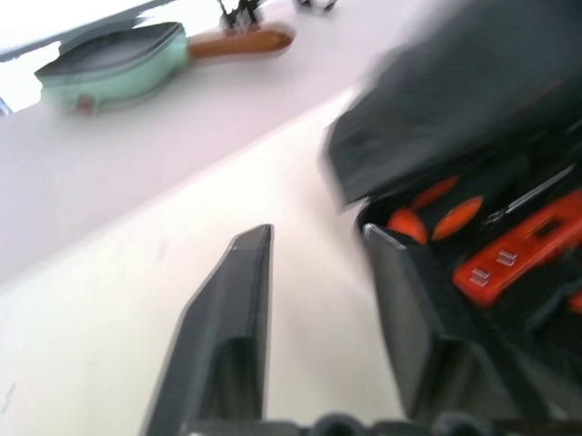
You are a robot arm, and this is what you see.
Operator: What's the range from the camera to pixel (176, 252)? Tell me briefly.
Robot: I'd say 8.1 in.
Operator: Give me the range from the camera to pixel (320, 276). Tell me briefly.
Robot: That's 6.5 in.
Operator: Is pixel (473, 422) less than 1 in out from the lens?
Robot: Nope
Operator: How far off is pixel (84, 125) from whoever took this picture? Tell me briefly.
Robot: Estimated at 15.4 in.
